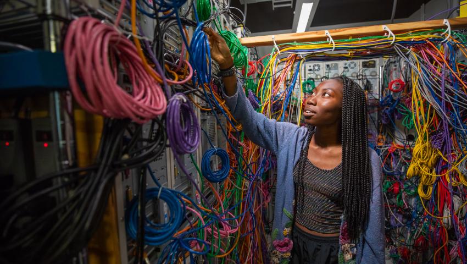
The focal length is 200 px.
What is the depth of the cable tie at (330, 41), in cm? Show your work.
Edges: (325, 30), (334, 50)
Actual size ≈ 16.6 cm
Size in the image = √((334 - 325)² + (50 - 30)²) = 22 px
Depth = focal length · actual size / size in the image = 200 · 16.6 / 22 = 150.9 cm
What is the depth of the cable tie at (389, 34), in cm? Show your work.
Edges: (383, 24), (393, 43)
Actual size ≈ 15.5 cm
Size in the image = √((393 - 383)² + (43 - 24)²) = 21 px
Depth = focal length · actual size / size in the image = 200 · 15.5 / 21 = 147.6 cm
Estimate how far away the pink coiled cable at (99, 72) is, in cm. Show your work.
Edges: (75, 18), (142, 123)
Actual size ≈ 23.9 cm
Size in the image = √((142 - 75)² + (123 - 18)²) = 125 px
Depth = focal length · actual size / size in the image = 200 · 23.9 / 125 = 38.2 cm
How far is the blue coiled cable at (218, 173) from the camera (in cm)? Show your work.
Edges: (215, 147), (215, 183)
Actual size ≈ 20.9 cm
Size in the image = 183 - 147 = 36 px
Depth = focal length · actual size / size in the image = 200 · 20.9 / 36 = 116.1 cm
